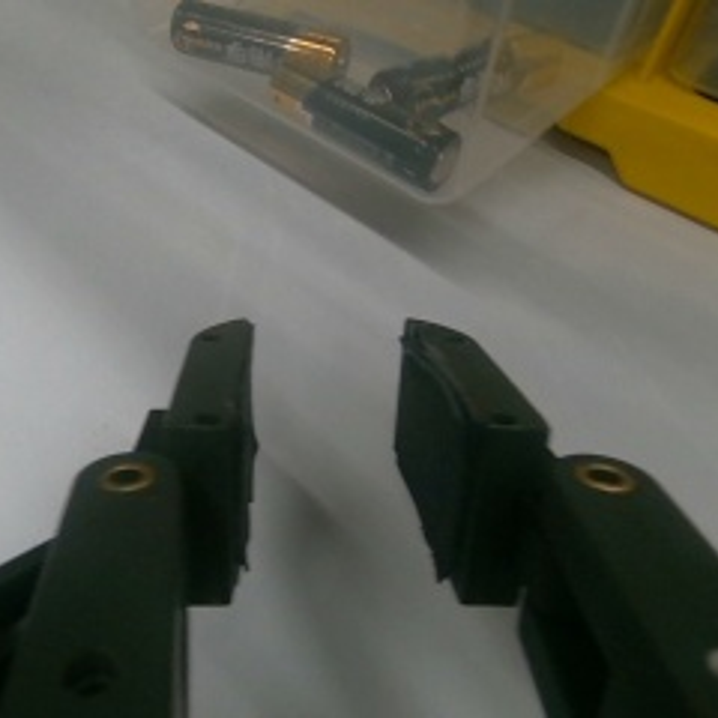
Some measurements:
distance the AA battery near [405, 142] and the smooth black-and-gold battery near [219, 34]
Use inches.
Approximately 2.6 inches.
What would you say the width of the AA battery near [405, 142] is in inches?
Approximately 0.5 inches.
